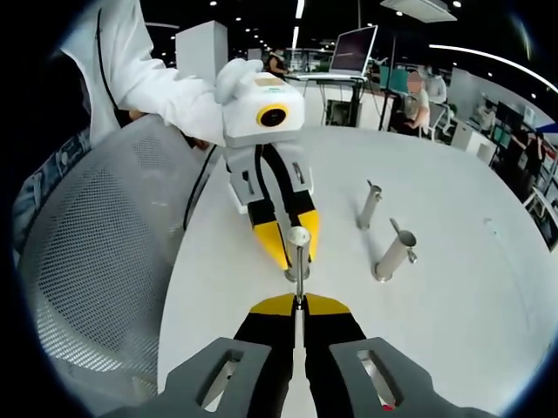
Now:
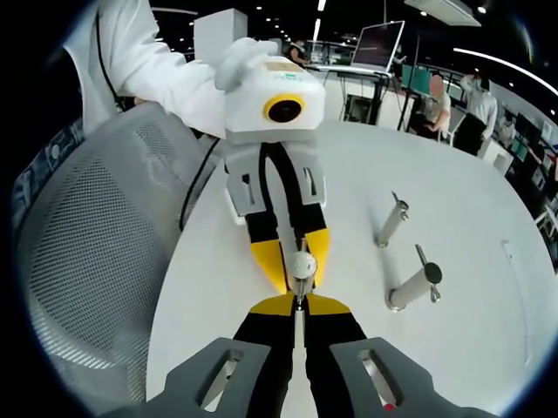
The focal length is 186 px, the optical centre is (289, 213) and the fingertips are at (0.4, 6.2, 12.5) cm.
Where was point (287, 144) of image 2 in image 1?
[277, 144]
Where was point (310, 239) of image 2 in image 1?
[303, 218]
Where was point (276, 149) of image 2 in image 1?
[268, 149]
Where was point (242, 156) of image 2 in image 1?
[241, 156]
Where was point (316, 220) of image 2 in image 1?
[306, 204]
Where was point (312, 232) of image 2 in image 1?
[304, 214]
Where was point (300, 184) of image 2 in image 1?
[290, 175]
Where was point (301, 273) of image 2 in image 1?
[298, 242]
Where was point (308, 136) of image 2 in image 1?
[293, 136]
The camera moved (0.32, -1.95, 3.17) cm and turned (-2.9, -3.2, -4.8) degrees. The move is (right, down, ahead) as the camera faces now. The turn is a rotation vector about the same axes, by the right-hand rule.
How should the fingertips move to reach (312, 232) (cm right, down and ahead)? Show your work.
Match in image 1: (304, 214)
Lens distortion: small
With the camera's turn undone = (304, 214) rotated by (2.9, 3.2, 4.8) degrees = (315, 206)
Shift in y = 206 - 232 = -26 px
Pixels from centre = 206 - 213 = -7 px
Depth = (focal length · move down - pixels from centre · move ahead) / shift = (186 · (-1.95) - (-7) · 3.17) / (-26) = (-362.7 - (-22.19)) / (-26) = -340.51 / (-26) = 13.1 cm
Right of the camera = (x - centre x) · depth / focal length = (312 - 289) · 13.1 / 186 = 1.6 cm
Down from the camera = (y - centre y) · depth / focal length = (232 - 213) · 13.1 / 186 = 1.3 cm
Offset = (right, down, depth) - fingertips = (1.6, 1.3, 13.1) - (0.4, 6.2, 12.5) = (1.2, -4.9, 0.6) cm
Between the fingers? no
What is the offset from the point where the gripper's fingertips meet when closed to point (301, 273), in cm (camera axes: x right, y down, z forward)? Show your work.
Match in image 1: (298, 242)
Lens distortion: small
With the camera's turn undone = (298, 242) rotated by (2.9, 3.2, 4.8) degrees = (306, 234)
Shift in y = 234 - 273 = -39 px
Pixels from centre = 234 - 213 = 21 px
Depth = (focal length · move down - pixels from centre · move ahead) / shift = (186 · (-1.95) - 21 · 3.17) / (-39) = (-362.7 - 66.57) / (-39) = -429.27 / (-39) = 11.0 cm
Right of the camera ≈ 0.8 cm
Down from the camera ≈ 3.7 cm
Offset = (right, down, depth) - fingertips = (0.8, 3.7, 11.0) - (0.4, 6.2, 12.5) = (0.4, -2.5, -1.5) cm
Between the fingers? no
